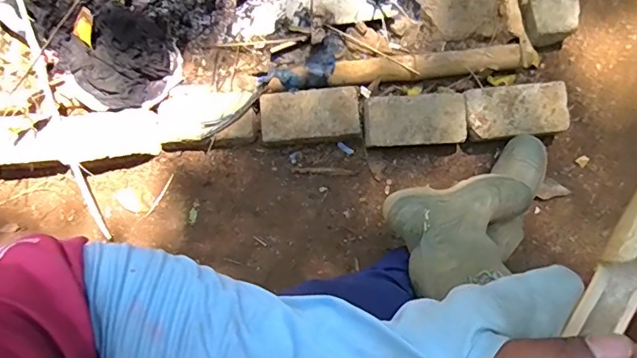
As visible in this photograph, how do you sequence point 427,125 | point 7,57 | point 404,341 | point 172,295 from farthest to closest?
1. point 7,57
2. point 427,125
3. point 172,295
4. point 404,341

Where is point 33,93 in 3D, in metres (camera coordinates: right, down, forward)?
(-0.675, -0.203, 1.133)

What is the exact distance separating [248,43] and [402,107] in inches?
15.31

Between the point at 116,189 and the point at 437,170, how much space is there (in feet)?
2.424

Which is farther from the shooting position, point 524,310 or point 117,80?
point 117,80

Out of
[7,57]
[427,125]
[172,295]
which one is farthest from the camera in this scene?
[7,57]

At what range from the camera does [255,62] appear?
112.5 cm

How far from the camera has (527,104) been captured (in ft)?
3.486

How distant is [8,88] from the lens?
1.210m

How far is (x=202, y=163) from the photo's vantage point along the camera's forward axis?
109.8 centimetres

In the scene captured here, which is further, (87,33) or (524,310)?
(87,33)

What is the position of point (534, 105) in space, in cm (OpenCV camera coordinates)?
(46.2, -15.8, 106.2)

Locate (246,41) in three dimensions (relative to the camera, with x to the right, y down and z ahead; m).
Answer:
(-0.170, -0.322, 1.141)

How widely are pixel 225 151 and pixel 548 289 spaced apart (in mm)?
919

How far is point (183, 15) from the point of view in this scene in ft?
3.775

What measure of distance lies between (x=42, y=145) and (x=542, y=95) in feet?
3.650

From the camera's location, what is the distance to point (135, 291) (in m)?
0.287

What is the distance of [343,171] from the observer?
111.2 cm

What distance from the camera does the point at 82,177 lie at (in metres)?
1.106

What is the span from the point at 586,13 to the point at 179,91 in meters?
0.995

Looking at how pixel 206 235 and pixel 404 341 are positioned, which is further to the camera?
pixel 206 235

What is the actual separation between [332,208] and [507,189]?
0.375m

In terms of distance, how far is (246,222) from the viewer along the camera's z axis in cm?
108.7
